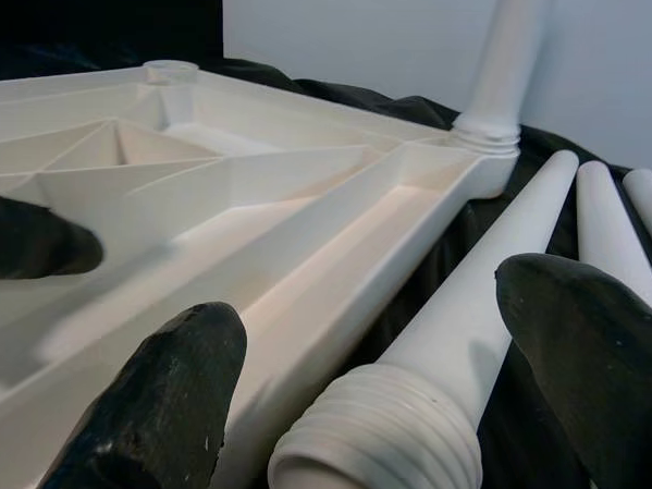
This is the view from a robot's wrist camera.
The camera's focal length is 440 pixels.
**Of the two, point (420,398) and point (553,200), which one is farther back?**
point (553,200)

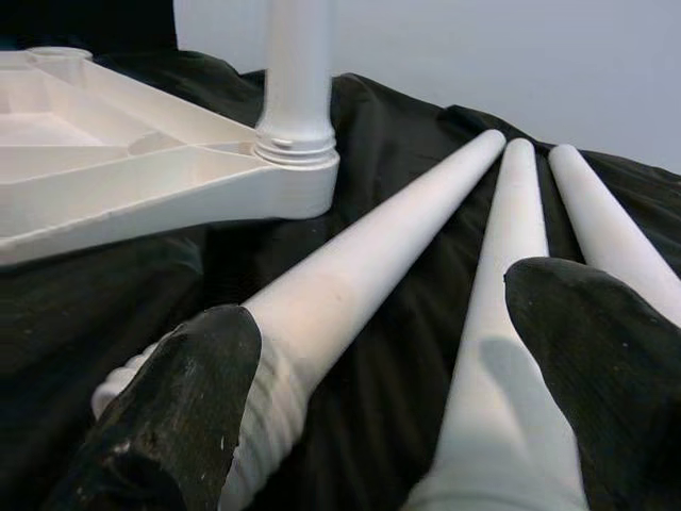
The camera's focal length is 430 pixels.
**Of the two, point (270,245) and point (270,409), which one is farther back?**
point (270,245)

